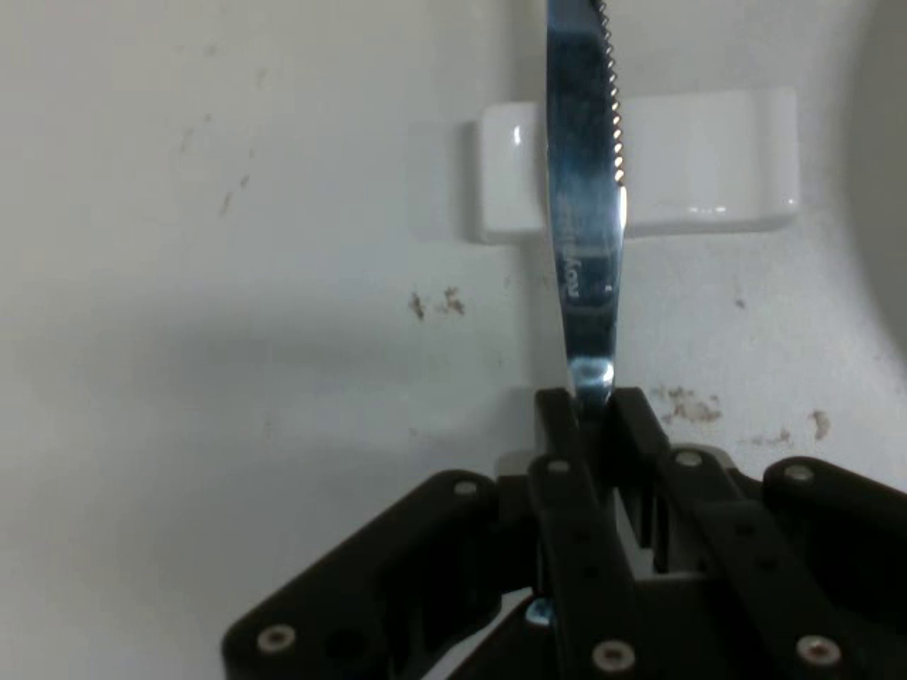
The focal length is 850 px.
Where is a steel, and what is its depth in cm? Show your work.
Pixel: (584, 268)
Opposite edges: (549, 211), (626, 210)
Apparent span = √((626 - 549)² + (211 - 210)²) = 77 px
Actual span ≈ 1.8 cm
Depth = focal length × actual span / apparent span = 850 × 1.8 / 77 = 19.9 cm
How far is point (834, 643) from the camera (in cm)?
9.2
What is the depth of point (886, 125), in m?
0.21
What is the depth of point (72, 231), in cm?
22.7
